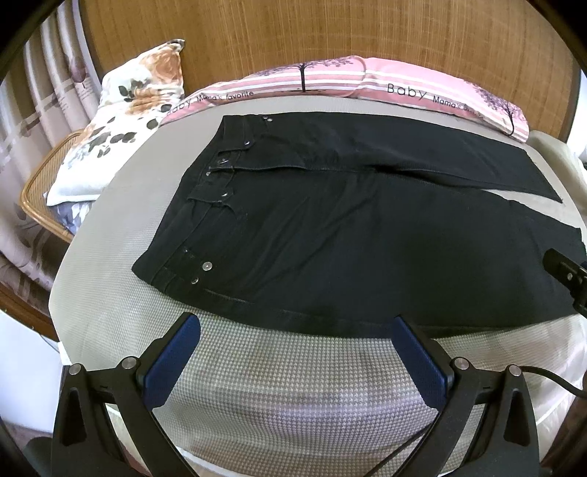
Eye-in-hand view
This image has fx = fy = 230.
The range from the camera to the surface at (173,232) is 0.23 meters.
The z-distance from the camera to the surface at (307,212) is 0.23 meters.
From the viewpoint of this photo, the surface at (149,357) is 0.07 meters away.
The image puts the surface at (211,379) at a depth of 0.15 meters.
